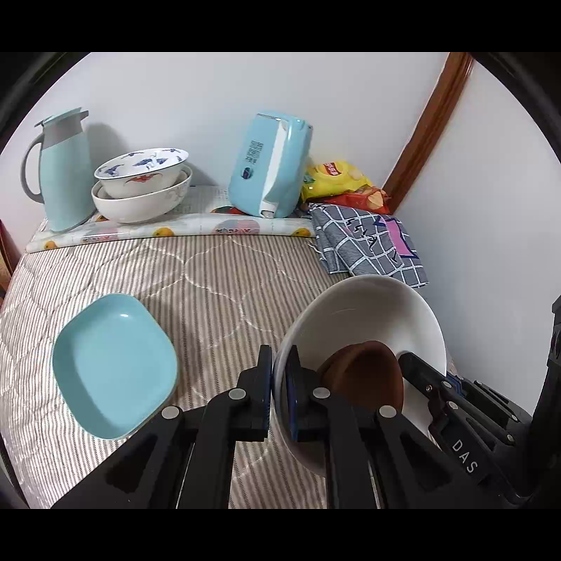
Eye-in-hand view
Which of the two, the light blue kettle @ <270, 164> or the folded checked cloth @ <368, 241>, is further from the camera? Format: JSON {"estimate": "folded checked cloth"}
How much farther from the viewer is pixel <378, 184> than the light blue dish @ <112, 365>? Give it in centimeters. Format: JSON {"estimate_cm": 39.7}
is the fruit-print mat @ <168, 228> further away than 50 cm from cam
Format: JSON {"estimate": false}
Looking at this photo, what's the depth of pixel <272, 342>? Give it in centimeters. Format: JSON {"estimate_cm": 27.0}
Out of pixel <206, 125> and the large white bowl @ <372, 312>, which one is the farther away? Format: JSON {"estimate": "pixel <206, 125>"}
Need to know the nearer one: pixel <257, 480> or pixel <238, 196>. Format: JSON {"estimate": "pixel <257, 480>"}
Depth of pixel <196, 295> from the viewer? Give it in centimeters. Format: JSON {"estimate_cm": 27.8}
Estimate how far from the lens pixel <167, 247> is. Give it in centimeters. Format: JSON {"estimate_cm": 30.9}
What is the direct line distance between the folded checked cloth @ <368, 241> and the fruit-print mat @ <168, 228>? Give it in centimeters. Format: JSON {"estimate_cm": 37.0}
